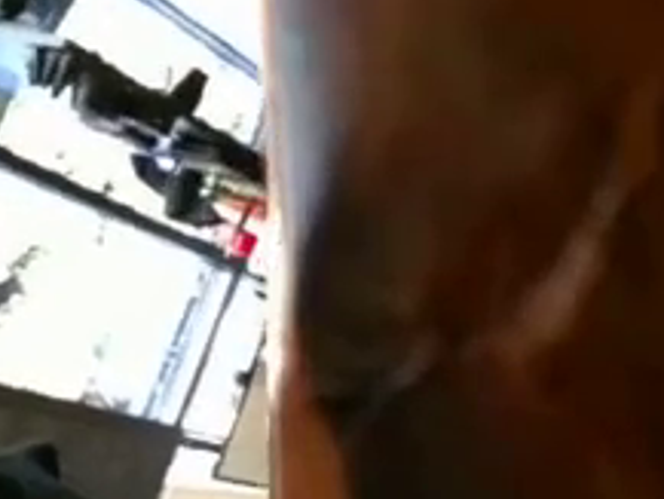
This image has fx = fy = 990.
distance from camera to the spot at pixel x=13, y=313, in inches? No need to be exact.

149 in from the camera.

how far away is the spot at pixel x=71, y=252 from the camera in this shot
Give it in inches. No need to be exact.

Depth: 152 in.

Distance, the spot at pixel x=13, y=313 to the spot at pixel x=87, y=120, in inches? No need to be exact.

Around 70 in.

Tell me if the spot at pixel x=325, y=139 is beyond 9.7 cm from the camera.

no

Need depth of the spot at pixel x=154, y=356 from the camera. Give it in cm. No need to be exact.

It's about 416 cm away.

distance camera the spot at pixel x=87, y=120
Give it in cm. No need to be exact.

About 223 cm.

